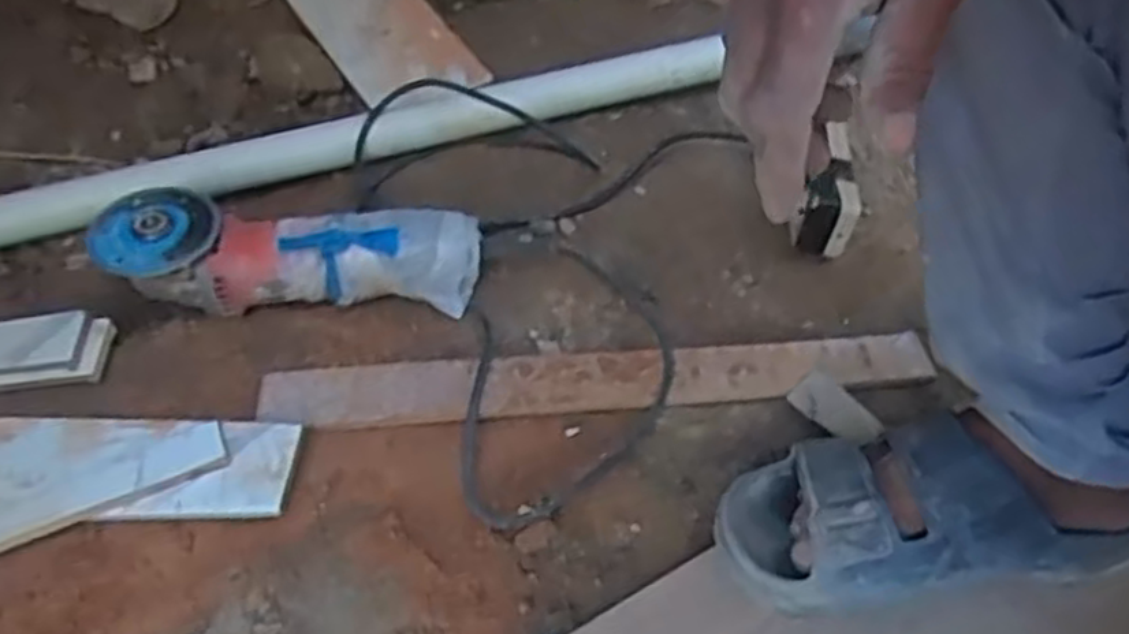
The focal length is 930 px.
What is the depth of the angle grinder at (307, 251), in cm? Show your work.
Edges: (86, 242), (479, 275)
Physical size ≈ 30.9 cm
Size in the image = √((479 − 86)² + (275 − 242)²) = 394 px
Distance from the camera = focal length × physical size ÷ size in the image = 930 × 30.9 ÷ 394 = 72.9 cm
